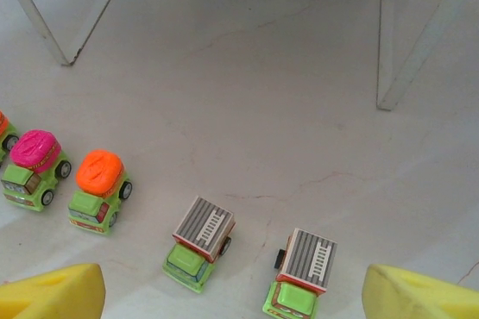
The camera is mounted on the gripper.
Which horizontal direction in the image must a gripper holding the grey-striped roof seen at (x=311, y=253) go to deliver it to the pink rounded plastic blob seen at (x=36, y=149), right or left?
left
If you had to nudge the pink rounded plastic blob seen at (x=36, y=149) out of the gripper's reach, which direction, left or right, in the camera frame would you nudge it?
left
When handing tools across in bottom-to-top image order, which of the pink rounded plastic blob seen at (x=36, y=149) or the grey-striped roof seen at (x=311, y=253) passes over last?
the pink rounded plastic blob
